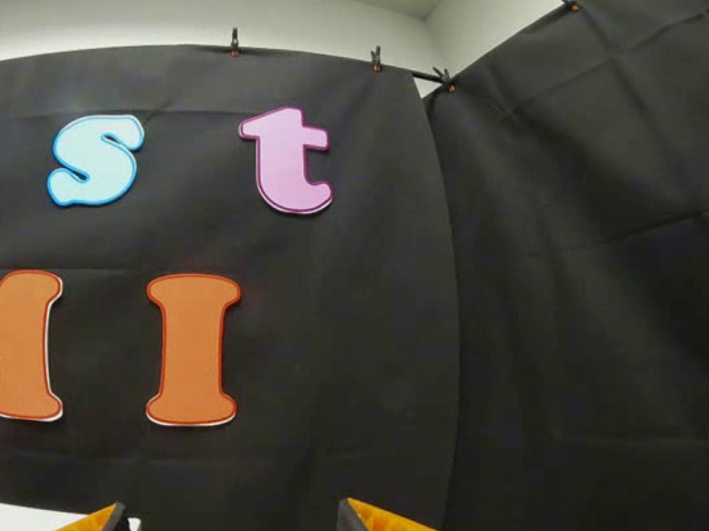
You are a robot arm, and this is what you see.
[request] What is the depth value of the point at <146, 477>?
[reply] 0.558 m
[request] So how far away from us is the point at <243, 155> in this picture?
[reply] 0.796 m
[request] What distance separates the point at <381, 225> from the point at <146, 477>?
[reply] 0.699 m
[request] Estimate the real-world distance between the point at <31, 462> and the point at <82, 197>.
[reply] 0.559 m
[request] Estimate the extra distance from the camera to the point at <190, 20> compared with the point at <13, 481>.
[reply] 0.617 m
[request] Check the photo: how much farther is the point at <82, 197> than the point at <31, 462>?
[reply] 0.165 m
